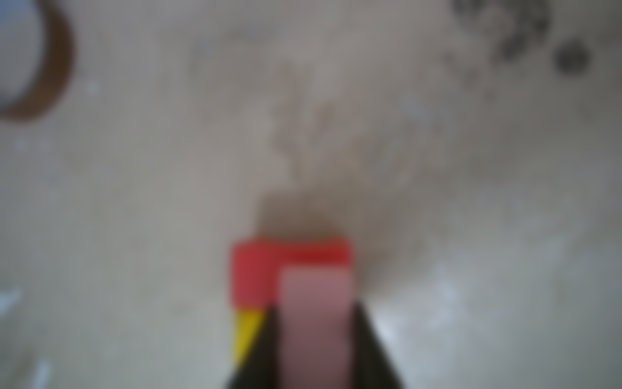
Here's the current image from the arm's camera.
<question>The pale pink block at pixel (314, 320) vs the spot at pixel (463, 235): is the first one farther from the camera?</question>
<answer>No.</answer>
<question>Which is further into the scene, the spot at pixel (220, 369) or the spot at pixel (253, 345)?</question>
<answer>The spot at pixel (220, 369).</answer>
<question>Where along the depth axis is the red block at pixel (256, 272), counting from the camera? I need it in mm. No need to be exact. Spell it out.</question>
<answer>One hundred eight millimetres.</answer>
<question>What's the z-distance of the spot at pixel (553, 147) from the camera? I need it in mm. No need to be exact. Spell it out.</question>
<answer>One hundred twenty-one millimetres.</answer>
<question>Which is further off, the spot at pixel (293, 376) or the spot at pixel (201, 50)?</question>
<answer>The spot at pixel (201, 50).</answer>
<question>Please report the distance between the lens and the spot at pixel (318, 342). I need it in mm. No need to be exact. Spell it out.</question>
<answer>Eighty millimetres.</answer>
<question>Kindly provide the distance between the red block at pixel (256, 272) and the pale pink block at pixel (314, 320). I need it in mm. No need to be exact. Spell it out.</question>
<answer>Forty millimetres.</answer>
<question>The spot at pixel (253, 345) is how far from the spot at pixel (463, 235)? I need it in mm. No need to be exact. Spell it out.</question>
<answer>One hundred twenty-one millimetres.</answer>
